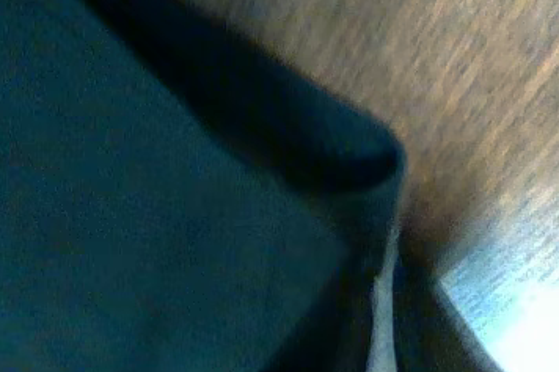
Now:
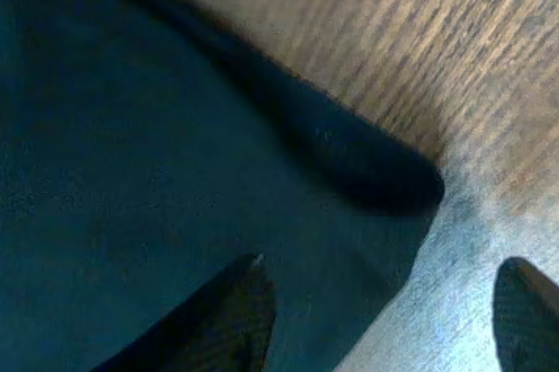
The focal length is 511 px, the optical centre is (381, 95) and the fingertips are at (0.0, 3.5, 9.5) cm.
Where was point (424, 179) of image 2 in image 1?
[380, 148]
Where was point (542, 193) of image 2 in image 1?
[522, 170]
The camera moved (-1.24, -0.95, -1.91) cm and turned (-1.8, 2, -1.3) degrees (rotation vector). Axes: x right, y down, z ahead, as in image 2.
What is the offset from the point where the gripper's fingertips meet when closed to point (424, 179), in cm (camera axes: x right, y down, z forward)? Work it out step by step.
Match in image 1: (380, 148)
Lens distortion: small
Corrected for the turn = (380, 148) rotated by (1.8, -2, 1.3) degrees = (361, 132)
Parallax in x = 361 − 424 = -63 px
Pixels from centre = 361 − 381 = -20 px
Depth = (focal length × move right − pixels from centre × move ahead) / parallax = (511 × (-1.24) − (-20) × (-1.91)) / (-63) = (-633.64 − 38.2) / (-63) = -671.84 / (-63) = 10.7 cm
Right of the camera = (x − centre x) × depth / focal length = (424 − 381) × 10.7 / 511 = 0.9 cm
Down from the camera = (y − centre y) × depth / focal length = (179 − 95) × 10.7 / 511 = 1.8 cm
Offset = (right, down, depth) − fingertips = (0.9, 1.8, 10.7) − (0.0, 3.5, 9.5) = (0.9, -1.7, 1.2) cm
Between the fingers? no
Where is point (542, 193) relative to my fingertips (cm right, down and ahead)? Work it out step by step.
Match in image 1: (522, 170)
Lens distortion: small
Corrected for the turn = (522, 170) rotated by (1.8, -2, 1.3) degrees = (501, 156)
Parallax in x = 501 − 542 = -41 px
Pixels from centre = 501 − 381 = 120 px
Depth = (focal length × move right − pixels from centre × move ahead) / parallax = (511 × (-1.24) − 120 × (-1.91)) / (-41) = (-633.64 − (-229.2)) / (-41) = -404.44 / (-41) = 9.9 cm
Right of the camera = (x − centre x) × depth / focal length = (542 − 381) × 9.9 / 511 = 3.1 cm
Down from the camera = (y − centre y) × depth / focal length = (193 − 95) × 9.9 / 511 = 1.9 cm
Offset = (right, down, depth) − fingertips = (3.1, 1.9, 9.9) − (0.0, 3.5, 9.5) = (3.1, -1.6, 0.4) cm
Between the fingers? maybe
